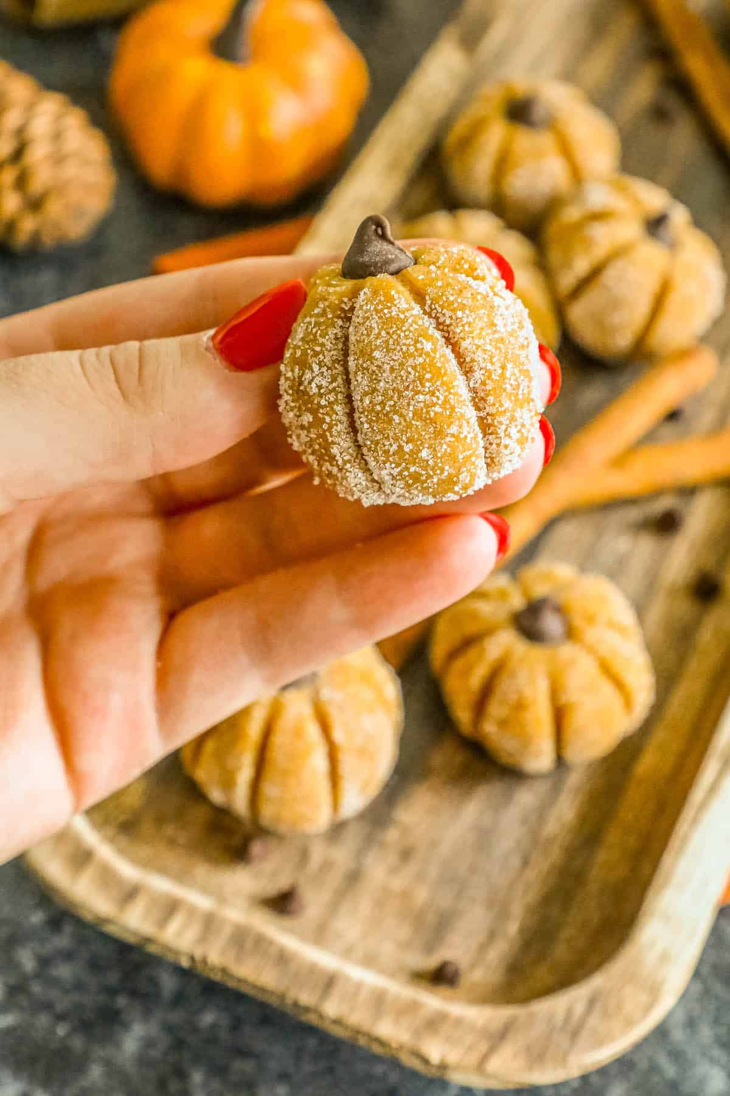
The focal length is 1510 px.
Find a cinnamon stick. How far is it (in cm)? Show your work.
Location: (612, 464)
Edges: (382, 648), (717, 365)
Size in pixels = √((717 - 382)² + (648 - 365)²) = 439 px
Real size ≈ 9.1 cm
Depth = focal length · real size / size in pixels = 1510 · 9.1 / 439 = 31.3 cm
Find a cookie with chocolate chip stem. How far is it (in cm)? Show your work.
Location: (410, 372)
Edges: (382, 217), (415, 504)
Size in pixels = √((415 - 382)² + (504 - 217)²) = 289 px
Real size ≈ 3.8 cm
Depth = focal length · real size / size in pixels = 1510 · 3.8 / 289 = 19.9 cm
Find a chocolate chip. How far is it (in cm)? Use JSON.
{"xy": [375, 251], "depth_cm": 19.9}
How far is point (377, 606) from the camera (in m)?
0.23
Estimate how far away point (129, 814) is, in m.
0.28
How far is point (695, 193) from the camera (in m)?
0.36
